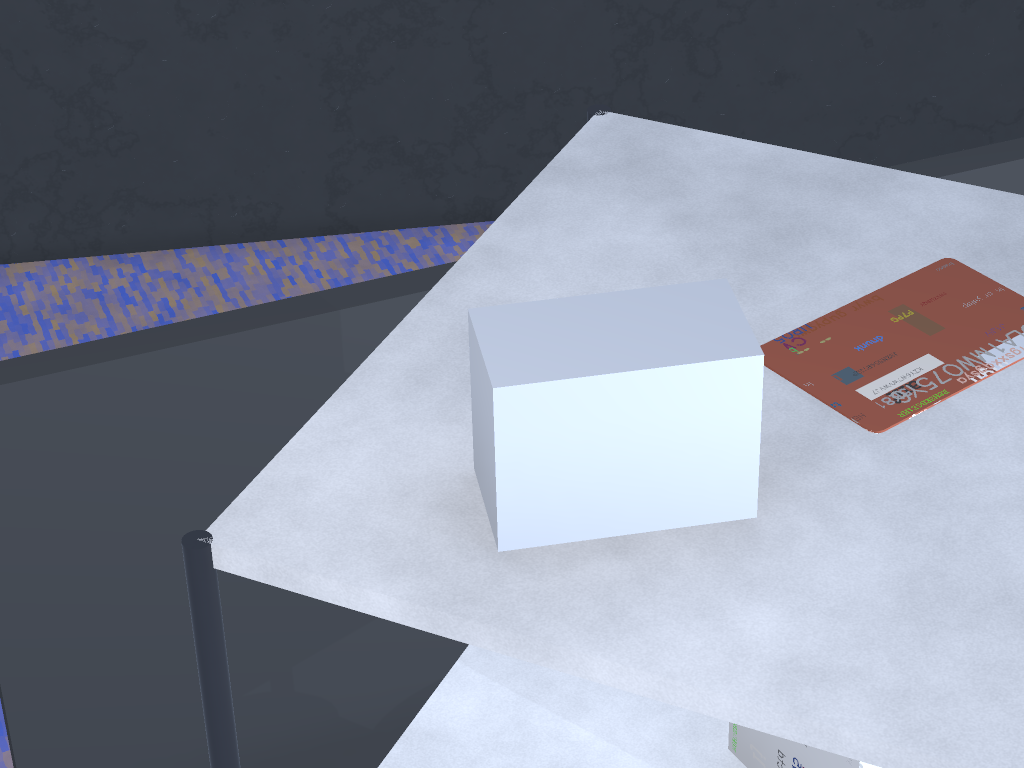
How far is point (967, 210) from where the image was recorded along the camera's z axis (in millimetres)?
769

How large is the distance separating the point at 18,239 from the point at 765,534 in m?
2.834

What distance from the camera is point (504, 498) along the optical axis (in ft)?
2.027

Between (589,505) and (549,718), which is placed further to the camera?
(549,718)

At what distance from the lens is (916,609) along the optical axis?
1.982ft

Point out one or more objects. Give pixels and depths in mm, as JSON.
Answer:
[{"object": "card", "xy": [904, 345], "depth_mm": 703}]

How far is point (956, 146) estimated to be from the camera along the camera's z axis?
11.392ft

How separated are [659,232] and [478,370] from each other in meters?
0.158

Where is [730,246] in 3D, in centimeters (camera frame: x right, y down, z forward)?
(7.0, -4.4, 75.4)

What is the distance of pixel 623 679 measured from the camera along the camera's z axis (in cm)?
59.1

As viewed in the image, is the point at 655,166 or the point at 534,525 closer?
the point at 534,525

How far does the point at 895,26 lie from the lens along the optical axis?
3347 millimetres

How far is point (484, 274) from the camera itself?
2.438 ft

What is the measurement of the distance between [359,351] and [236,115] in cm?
219.5

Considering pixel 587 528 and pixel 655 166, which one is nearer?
pixel 587 528

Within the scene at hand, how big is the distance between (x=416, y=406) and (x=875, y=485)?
13.4 cm

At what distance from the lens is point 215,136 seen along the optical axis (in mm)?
3299

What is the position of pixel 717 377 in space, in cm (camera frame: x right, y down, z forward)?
(5.3, -0.2, 60.9)
